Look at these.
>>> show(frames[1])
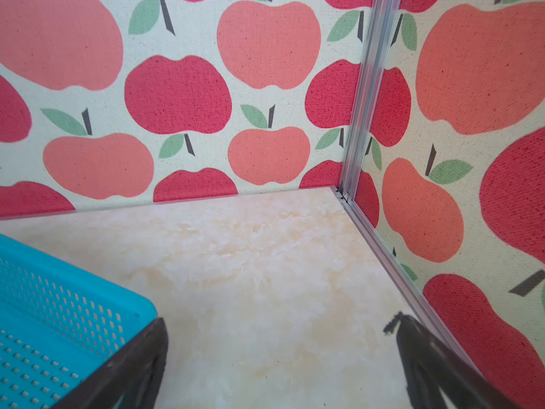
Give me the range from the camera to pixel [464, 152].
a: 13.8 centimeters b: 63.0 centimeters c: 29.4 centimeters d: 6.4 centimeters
c
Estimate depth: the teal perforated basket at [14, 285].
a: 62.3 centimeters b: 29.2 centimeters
b
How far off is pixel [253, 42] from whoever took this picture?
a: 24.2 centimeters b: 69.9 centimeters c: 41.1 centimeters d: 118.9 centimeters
c
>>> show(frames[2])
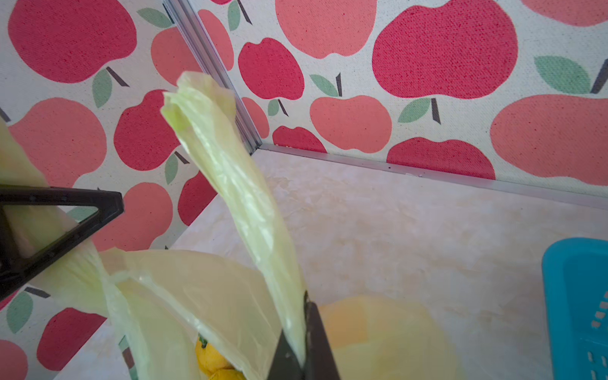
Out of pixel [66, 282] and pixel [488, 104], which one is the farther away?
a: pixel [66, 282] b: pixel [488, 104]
b
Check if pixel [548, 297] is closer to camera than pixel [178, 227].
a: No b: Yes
b
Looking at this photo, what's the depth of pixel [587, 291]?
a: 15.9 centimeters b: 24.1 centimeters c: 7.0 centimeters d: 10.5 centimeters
b
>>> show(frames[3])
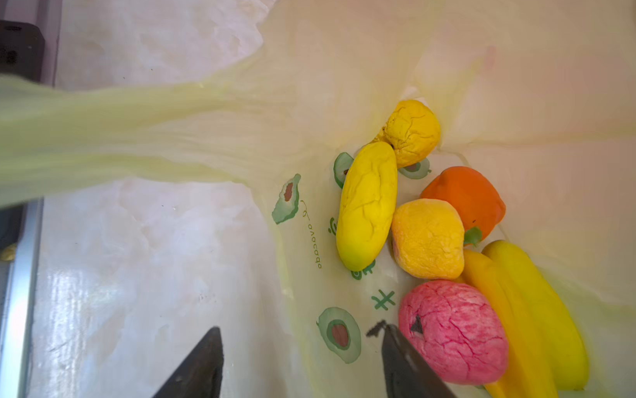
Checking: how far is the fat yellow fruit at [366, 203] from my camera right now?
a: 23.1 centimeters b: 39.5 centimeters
a
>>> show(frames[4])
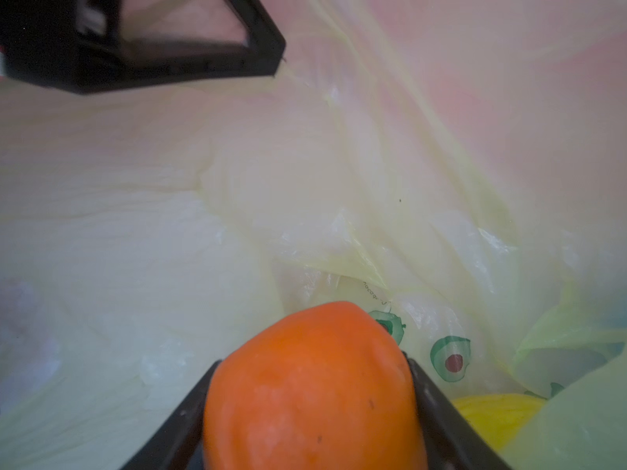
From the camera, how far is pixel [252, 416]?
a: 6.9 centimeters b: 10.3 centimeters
a
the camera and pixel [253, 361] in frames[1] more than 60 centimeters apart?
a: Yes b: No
b
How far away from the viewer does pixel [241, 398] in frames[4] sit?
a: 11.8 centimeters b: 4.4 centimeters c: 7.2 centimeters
c
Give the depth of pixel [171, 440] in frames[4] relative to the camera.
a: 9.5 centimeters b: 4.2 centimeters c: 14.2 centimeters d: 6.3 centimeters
d
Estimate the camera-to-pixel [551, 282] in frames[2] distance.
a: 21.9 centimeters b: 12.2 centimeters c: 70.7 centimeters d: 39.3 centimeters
a
